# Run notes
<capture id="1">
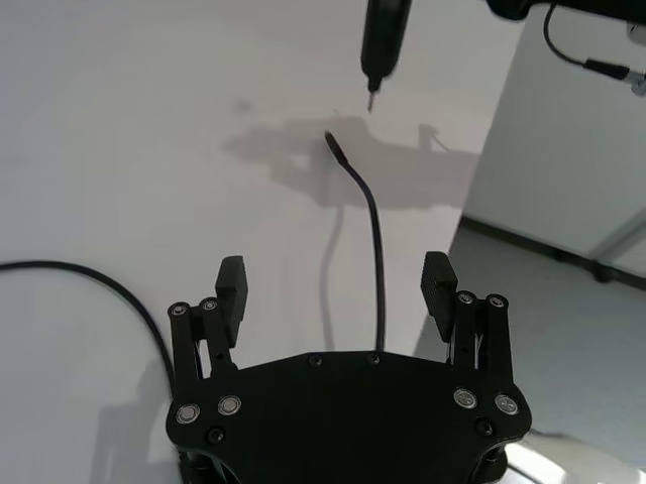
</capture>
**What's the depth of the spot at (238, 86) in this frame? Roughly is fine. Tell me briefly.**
0.47 meters or so.

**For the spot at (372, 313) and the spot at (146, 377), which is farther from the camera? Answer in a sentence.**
That's the spot at (372, 313).

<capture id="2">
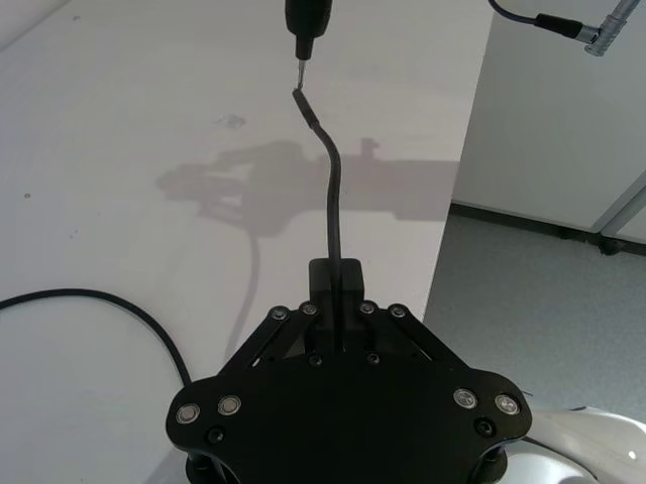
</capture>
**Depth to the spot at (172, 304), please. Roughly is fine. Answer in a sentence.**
It's 0.27 meters away.

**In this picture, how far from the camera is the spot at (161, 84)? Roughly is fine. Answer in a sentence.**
Its depth is about 0.44 meters.

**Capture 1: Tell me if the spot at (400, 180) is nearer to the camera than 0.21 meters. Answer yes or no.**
No.

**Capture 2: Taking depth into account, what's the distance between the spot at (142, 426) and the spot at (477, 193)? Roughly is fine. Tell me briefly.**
Just about 1.27 meters.

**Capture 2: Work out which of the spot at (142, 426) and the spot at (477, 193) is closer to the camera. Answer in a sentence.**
That's the spot at (142, 426).

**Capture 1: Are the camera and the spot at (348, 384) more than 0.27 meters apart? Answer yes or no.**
No.

